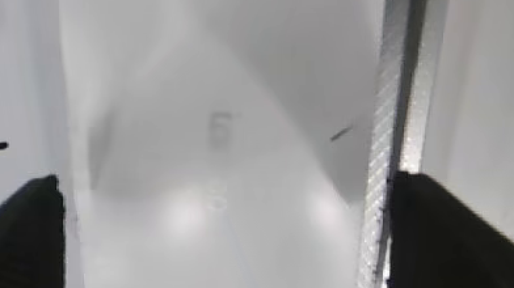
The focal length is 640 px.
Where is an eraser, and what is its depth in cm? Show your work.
Location: (220, 94)
Edge pixels: (67, 87), (375, 87)
Apparent size = 375 − 67 = 308 px
Physical size ≈ 6.3 cm
Depth = focal length × physical size ÷ apparent size = 640 × 6.3 ÷ 308 = 13.1 cm
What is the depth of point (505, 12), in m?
0.151
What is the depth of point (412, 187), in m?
0.111
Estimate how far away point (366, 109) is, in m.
0.129
